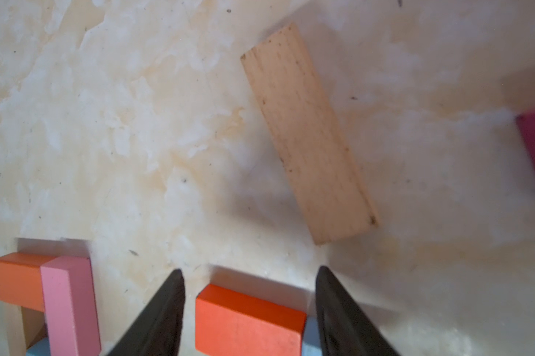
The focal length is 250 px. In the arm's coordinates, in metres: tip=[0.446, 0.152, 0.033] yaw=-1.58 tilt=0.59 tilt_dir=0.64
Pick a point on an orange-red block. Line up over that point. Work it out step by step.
Orange-red block: pixel (249, 322)
Going straight down, the gripper lands at: (263, 262)
Error right in the image ≈ -0.003 m
Error up in the image ≈ -0.019 m
Image right, in the arm's axes = (cos(yaw), sin(yaw)) = (cos(-1.58), sin(-1.58)) = (-0.009, -1.000)
Image up, in the arm's axes = (-sin(yaw), cos(yaw)) = (1.000, -0.009)
Move = error right × image right + error up × image up = -0.003 × (-0.009, -1.000) + (-0.019) × (1.000, -0.009) = (-0.019, 0.003) m
Goal = tip + move = (0.446, 0.152) + (-0.019, 0.003) = (0.427, 0.155) m
Distance to move = √((-0.019)² + 0.003²) = 0.019 m
Lined up to begin with (within 0.02 m)? 0.019 < 0.02, so yes
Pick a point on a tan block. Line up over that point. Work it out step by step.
Tan block: pixel (306, 136)
Going straight down, the gripper lands at: (263, 262)
Error right in the image ≈ 0.021 m
Error up in the image ≈ 0.055 m
Image right, in the arm's axes = (cos(yaw), sin(yaw)) = (cos(-1.58), sin(-1.58)) = (-0.009, -1.000)
Image up, in the arm's axes = (-sin(yaw), cos(yaw)) = (1.000, -0.009)
Move = error right × image right + error up × image up = 0.021 × (-0.009, -1.000) + 0.055 × (1.000, -0.009) = (0.055, -0.021) m
Goal = tip + move = (0.446, 0.152) + (0.055, -0.021) = (0.501, 0.131) m
Distance to move = √(0.055² + (-0.021)²) = 0.059 m
Lined up to begin with (within 0.02 m)? 0.059 ≥ 0.02, so no
